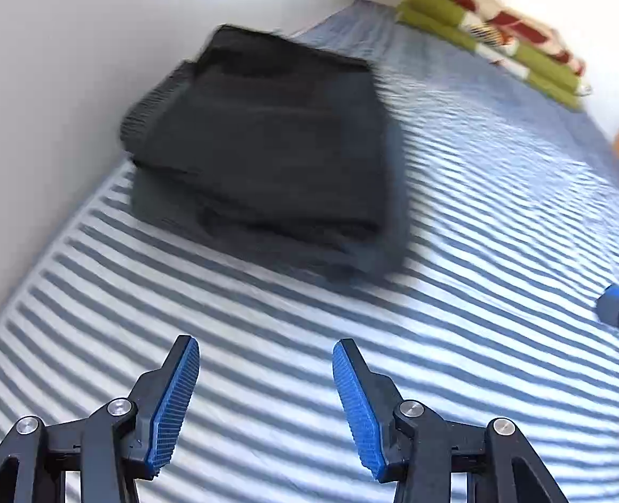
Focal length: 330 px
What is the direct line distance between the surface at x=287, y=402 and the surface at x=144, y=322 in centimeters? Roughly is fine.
14 centimeters

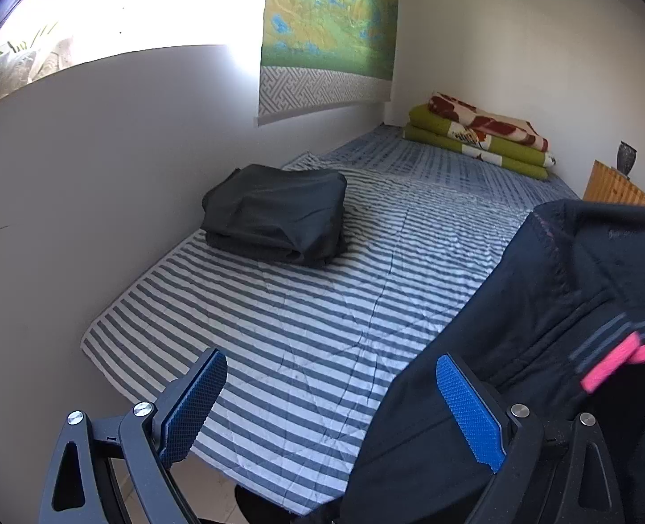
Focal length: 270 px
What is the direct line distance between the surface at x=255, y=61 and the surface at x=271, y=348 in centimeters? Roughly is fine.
67 centimeters

